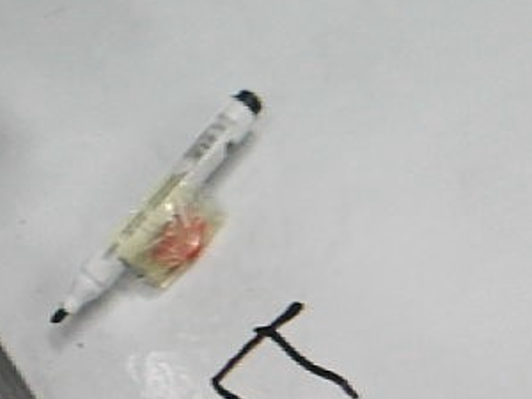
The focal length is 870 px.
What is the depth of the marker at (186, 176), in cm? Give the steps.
Physical span ≈ 13.6 cm
Opposite edges: (58, 322), (257, 96)
Span in pixels = √((257 - 58)² + (322 - 96)²) = 301 px
Distance from the camera = focal length × physical span / span in pixels = 870 × 13.6 / 301 = 39.3 cm
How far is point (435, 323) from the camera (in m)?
0.333
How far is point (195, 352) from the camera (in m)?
0.367
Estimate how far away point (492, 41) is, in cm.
37.2
